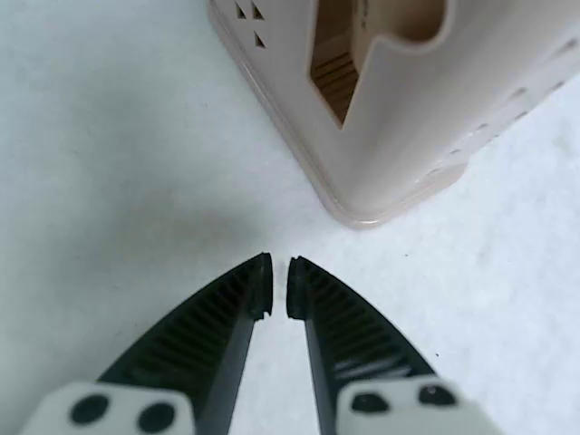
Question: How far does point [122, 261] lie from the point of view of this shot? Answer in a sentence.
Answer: In this image, the depth of point [122, 261] is roughly 16.8cm.

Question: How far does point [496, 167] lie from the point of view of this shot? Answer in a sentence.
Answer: In this image, the depth of point [496, 167] is roughly 18.7cm.

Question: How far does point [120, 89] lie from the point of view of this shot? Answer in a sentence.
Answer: In this image, the depth of point [120, 89] is roughly 18.9cm.

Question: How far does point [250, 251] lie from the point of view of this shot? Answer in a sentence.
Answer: In this image, the depth of point [250, 251] is roughly 17.1cm.

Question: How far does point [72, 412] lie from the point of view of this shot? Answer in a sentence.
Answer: In this image, the depth of point [72, 412] is roughly 7.0cm.

